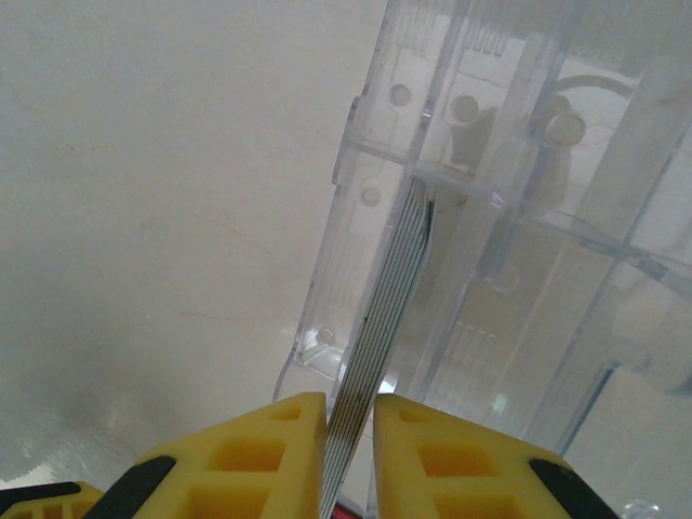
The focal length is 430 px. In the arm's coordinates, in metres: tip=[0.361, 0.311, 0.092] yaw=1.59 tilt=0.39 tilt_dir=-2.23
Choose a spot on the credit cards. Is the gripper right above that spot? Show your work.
Credit cards: at (384, 314)
Going straight down, the gripper lands at: (350, 411)
Error right in the image ≈ 0.006 m
Error up in the image ≈ 0.024 m
Image right, in the arm's axes = (cos(yaw), sin(yaw)) = (cos(1.59), sin(1.59)) = (-0.019, 1.000)
Image up, in the arm's axes = (-sin(yaw), cos(yaw)) = (-1.000, -0.019)
Move = error right × image right + error up × image up = 0.006 × (-0.019, 1.000) + 0.024 × (-1.000, -0.019) = (-0.024, 0.006) m
Goal = tip + move = (0.361, 0.311) + (-0.024, 0.006) = (0.337, 0.317) m
Length of the move = √((-0.024)² + 0.006²) = 0.025 m
Lined up (within 0.02 m)? 0.025 ≥ 0.02, so no
